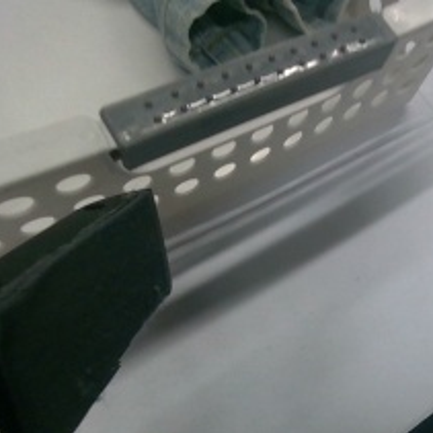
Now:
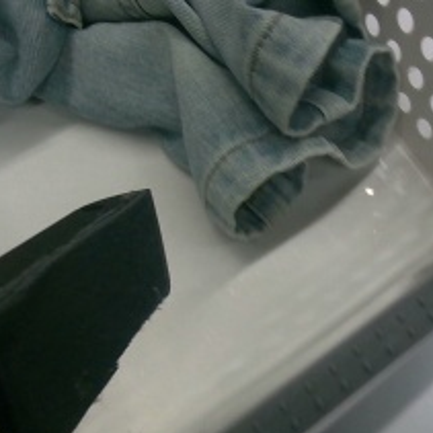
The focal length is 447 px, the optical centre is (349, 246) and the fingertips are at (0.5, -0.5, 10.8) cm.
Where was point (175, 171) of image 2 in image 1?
[142, 23]
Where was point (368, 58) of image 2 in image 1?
out of view
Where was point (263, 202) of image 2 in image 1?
[221, 51]
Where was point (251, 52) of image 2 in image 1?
out of view
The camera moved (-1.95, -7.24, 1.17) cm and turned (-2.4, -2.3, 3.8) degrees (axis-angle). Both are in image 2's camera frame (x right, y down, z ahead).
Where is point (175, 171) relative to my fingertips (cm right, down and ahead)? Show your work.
Match in image 1: (142, 23)
Lens distortion: small
With the camera's turn undone = (142, 23) rotated by (2.4, 2.3, -3.8) degrees = (144, 17)
Shift in y = 17 − 171 = -154 px
Pixels from centre = 17 − 246 = -229 px
Depth = (focal length × move down − pixels from centre × move ahead) ÷ shift = (447 × (-7.24) − (-229) × 1.17) ÷ (-154) = (-3236.28 − (-267.93)) ÷ (-154) = -2968.35 ÷ (-154) = 19.3 cm
Right of the camera = (x − centre x) × depth ÷ focal length = (175 − 349) × 19.3 ÷ 447 = -7.5 cm
Down from the camera = (y − centre y) × depth ÷ focal length = (171 − 246) × 19.3 ÷ 447 = -3.2 cm
Offset = (right, down, depth) − fingertips = (-7.5, -3.2, 19.3) − (0.5, -0.5, 10.8) = (-8.0, -2.7, 8.5) cm
Is that point where the fingertips would close? no
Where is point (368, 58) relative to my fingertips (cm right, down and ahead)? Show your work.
Match in image 1: out of view, so can't triangulate
Depth by eye ≈ 16.4 cm
Right of the camera = (x − centre x) × depth ÷ focal length = (368 − 349) × 16.4 ÷ 447 = 0.7 cm
Down from the camera = (y − centre y) × depth ÷ focal length = (58 − 246) × 16.4 ÷ 447 = -6.9 cm
Offset = (right, down, depth) − fingertips = (0.7, -6.9, 16.4) − (0.5, -0.5, 10.8) = (0.2, -6.4, 5.6) cm
Is that point where the fingertips would close? no
